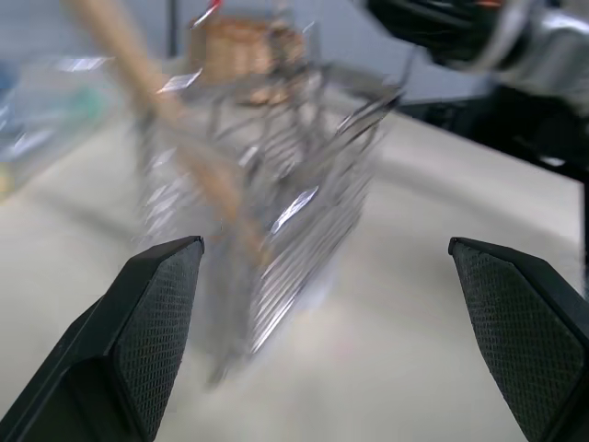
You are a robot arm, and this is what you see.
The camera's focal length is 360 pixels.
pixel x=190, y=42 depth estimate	55 centimeters
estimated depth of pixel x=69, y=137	38 centimeters
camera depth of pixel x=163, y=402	7 centimeters
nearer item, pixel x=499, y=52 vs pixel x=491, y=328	pixel x=491, y=328
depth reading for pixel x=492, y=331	8 centimeters
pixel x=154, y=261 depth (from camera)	7 centimeters
